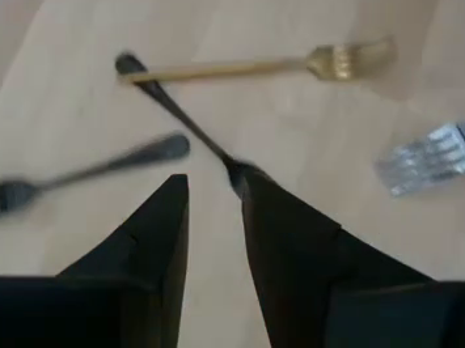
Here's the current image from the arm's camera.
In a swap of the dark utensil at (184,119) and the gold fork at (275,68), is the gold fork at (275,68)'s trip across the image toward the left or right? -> left
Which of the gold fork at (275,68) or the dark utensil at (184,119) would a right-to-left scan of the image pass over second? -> the dark utensil
